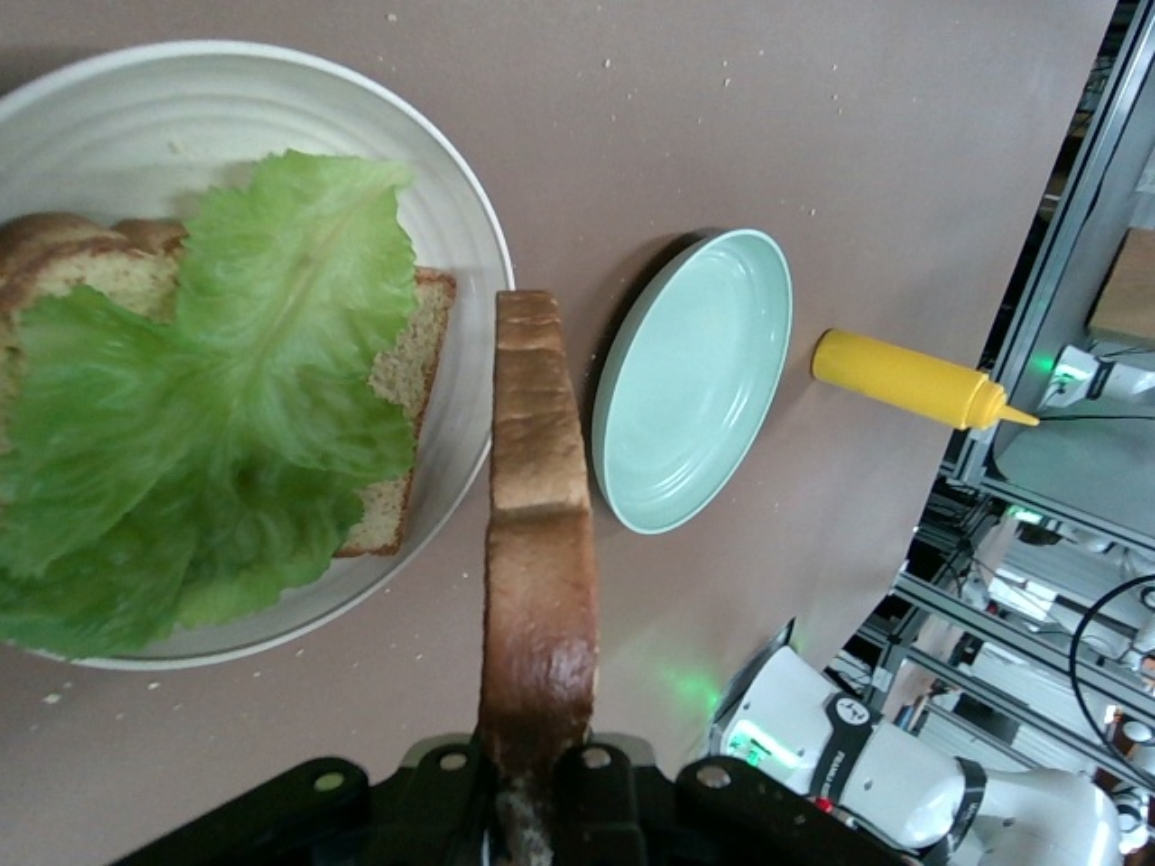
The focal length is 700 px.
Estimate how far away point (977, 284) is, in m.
1.02
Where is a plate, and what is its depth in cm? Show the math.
Position in the image: (695, 359)
Opposite edges: (619, 519), (762, 233)
Size in pixels = √((762 − 619)² + (519 − 233)²) = 320 px
Actual size ≈ 19.7 cm
Depth = focal length × actual size ÷ size in pixels = 700 × 19.7 ÷ 320 = 43.1 cm
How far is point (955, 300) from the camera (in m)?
0.95
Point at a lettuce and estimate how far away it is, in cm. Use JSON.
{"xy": [190, 459], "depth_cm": 20.2}
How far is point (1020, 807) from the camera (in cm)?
74.3
